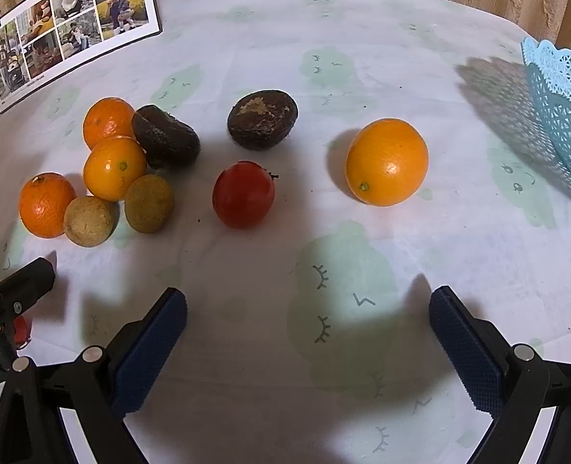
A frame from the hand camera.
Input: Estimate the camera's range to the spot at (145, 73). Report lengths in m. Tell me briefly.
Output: Looks like 0.233 m.
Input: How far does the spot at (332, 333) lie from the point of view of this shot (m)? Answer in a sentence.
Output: The spot at (332, 333) sits about 0.108 m away.
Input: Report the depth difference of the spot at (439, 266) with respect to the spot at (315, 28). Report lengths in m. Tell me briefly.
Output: Around -0.140 m, I think.
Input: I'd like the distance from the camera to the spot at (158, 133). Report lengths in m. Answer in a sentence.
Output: It's about 0.133 m away.
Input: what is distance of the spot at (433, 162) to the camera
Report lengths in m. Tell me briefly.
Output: Approximately 0.148 m.
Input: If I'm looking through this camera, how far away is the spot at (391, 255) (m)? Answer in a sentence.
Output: I'd say 0.122 m.
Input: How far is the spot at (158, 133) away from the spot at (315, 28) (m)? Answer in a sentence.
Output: The distance is about 0.225 m.
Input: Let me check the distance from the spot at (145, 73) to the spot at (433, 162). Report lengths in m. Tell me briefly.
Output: About 0.259 m apart.
